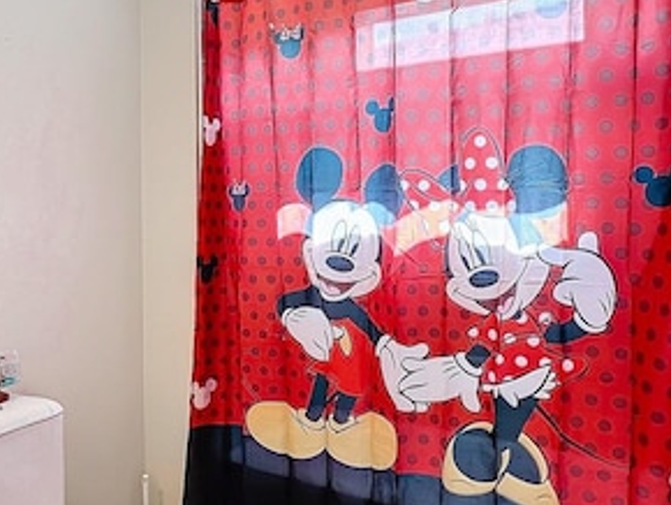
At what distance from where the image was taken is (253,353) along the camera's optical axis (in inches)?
81.1

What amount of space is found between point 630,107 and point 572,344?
591 millimetres

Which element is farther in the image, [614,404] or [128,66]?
[128,66]

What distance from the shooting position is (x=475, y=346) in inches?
69.1

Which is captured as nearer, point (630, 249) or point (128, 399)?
point (630, 249)

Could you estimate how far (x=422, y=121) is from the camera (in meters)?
1.76

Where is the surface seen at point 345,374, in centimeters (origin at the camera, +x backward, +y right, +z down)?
(-194, 1, 36)

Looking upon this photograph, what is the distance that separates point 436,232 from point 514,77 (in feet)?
1.50

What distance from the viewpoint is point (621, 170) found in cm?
158

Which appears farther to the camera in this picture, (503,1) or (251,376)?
(251,376)

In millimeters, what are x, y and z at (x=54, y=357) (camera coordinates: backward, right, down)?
(-1860, -899, 331)

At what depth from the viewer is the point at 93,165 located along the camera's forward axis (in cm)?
197

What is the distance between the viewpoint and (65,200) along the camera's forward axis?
6.16 feet

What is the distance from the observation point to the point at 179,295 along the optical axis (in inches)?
84.9

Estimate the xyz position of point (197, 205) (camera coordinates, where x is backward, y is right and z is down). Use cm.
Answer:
(-208, -49, -17)

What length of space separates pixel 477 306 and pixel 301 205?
1.98 feet

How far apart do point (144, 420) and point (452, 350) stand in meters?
1.18

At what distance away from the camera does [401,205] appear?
5.94ft

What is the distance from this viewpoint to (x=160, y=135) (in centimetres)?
214

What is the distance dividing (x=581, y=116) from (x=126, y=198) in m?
1.46

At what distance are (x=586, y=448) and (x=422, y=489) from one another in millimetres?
466
